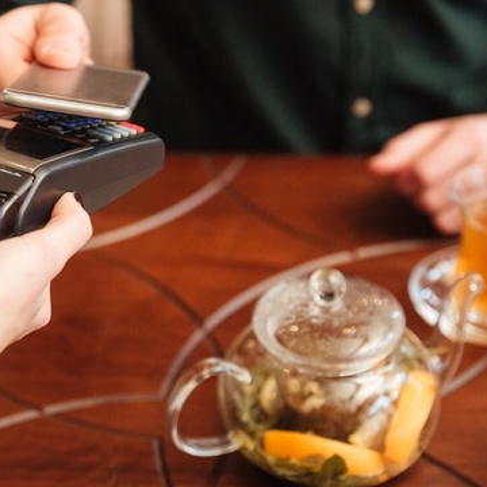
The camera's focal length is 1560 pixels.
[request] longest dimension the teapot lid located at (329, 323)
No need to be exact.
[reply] That's around 3 inches.
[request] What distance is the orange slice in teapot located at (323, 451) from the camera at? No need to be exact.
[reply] Estimated at 31 inches.
